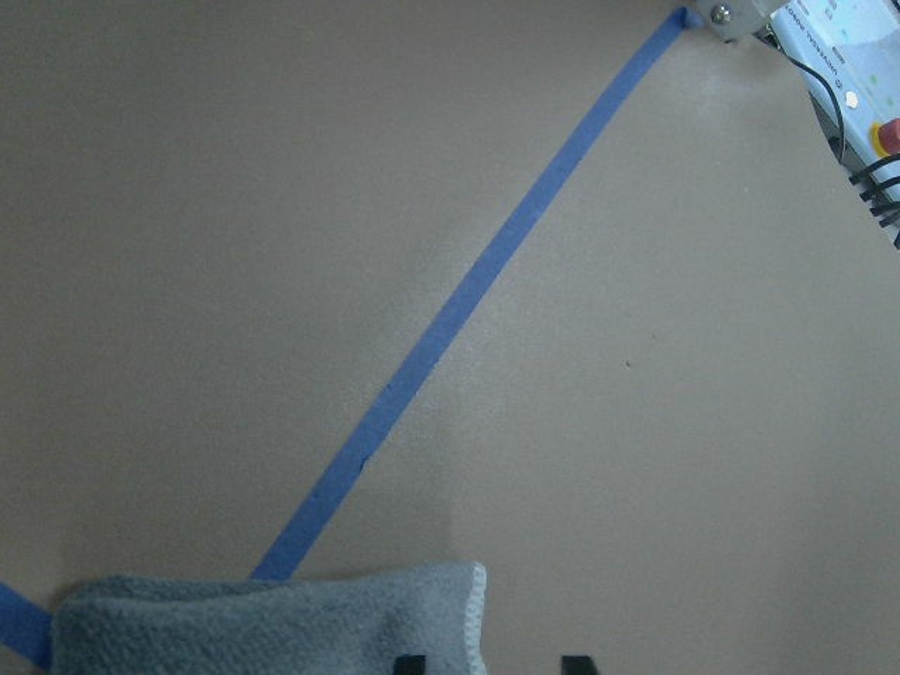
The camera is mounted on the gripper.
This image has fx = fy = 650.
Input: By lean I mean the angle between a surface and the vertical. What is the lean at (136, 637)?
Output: 84°
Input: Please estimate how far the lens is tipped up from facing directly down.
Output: 31°
